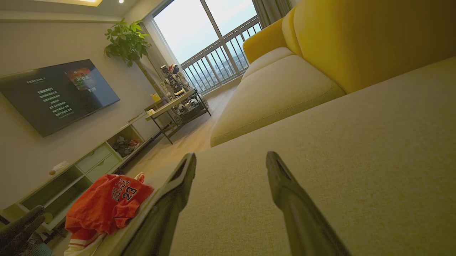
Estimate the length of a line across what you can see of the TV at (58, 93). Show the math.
Actual span ≈ 78.3 cm
Edge pixels: (45, 66), (73, 122)
Span in pixels = √((73 − 45)² + (122 − 66)²) = 63 px
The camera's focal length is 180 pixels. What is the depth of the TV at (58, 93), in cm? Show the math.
Distance = focal length × actual span / span in pixels = 180 × 78.3 / 63 = 223.7 cm
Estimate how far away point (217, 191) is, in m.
0.346
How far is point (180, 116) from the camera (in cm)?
316.0
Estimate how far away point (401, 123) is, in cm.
25.4
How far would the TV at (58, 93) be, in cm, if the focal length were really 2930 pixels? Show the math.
Distance = focal length × actual span / span in pixels = 2930 × 78.3 / 63 = 3641.6 cm
